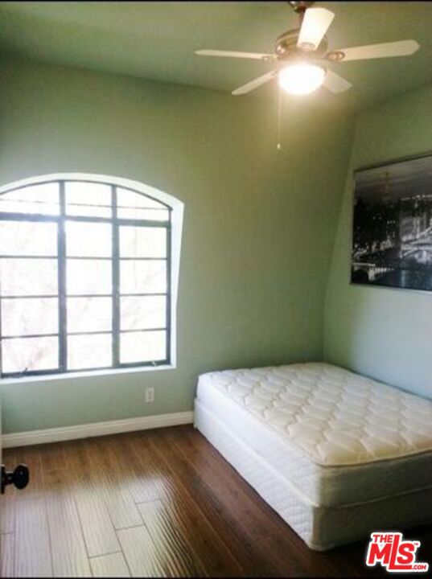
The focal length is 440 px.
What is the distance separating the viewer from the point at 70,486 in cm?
277

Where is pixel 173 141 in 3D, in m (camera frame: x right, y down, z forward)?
(-0.33, -1.14, 3.35)

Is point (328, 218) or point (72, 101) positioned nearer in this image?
point (72, 101)

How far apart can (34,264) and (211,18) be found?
2.14m

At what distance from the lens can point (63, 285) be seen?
3.45 m

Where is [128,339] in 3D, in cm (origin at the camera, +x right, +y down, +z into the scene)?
(-74, 43, 371)

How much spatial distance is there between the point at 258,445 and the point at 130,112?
248 cm

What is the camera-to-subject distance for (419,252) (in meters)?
3.22

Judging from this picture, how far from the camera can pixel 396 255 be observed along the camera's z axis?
3.42 meters

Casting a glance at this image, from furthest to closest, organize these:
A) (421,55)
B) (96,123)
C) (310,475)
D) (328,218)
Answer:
(328,218) > (96,123) > (421,55) > (310,475)

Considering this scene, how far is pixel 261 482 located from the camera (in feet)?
8.76

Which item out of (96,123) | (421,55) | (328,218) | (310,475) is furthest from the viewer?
(328,218)

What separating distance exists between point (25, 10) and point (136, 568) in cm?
277

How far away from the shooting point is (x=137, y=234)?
3668 mm

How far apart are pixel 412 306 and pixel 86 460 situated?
2.65m

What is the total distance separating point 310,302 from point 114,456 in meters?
2.21

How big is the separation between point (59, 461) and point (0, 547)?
0.91 m

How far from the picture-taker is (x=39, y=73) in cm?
294

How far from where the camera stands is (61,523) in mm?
2387

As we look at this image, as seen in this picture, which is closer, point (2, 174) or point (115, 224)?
point (2, 174)

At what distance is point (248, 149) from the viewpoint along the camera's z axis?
356 cm

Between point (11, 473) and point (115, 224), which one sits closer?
point (11, 473)

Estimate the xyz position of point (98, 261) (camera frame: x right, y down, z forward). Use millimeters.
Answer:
(-952, -225, 3549)
